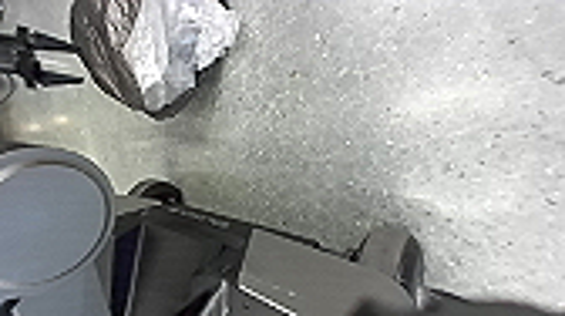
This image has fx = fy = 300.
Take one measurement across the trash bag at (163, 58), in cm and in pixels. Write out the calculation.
True span ≈ 29.5 cm
Opposite edges: (82, 58), (216, 58)
Span in pixels = 216 − 82 = 134 px
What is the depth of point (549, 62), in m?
0.371
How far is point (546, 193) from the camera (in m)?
0.381
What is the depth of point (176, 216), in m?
0.521
